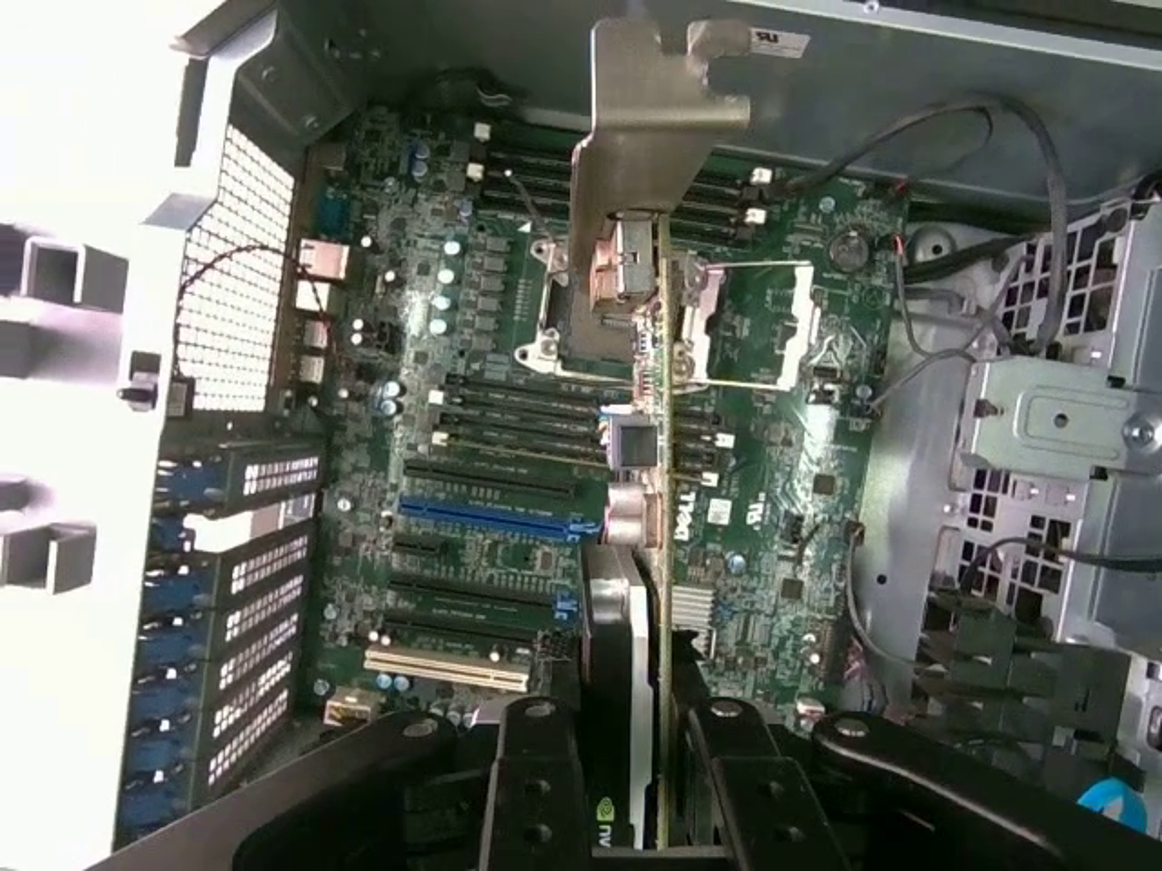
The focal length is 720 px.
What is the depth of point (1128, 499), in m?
0.31
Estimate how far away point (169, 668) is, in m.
0.27
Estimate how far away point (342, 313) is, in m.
0.37
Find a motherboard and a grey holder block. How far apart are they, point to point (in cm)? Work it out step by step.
Motherboard: at (465, 381), depth ≈ 37.0 cm
Grey holder block: at (42, 557), depth ≈ 36.8 cm
Difference across the image ≈ 23.9 cm
Depth difference = 37.0 − 36.8 = 0.2 cm
Total distance = √(difference across the image² + depth difference²) = √(23.9² + 0.2²) = 23.9 cm
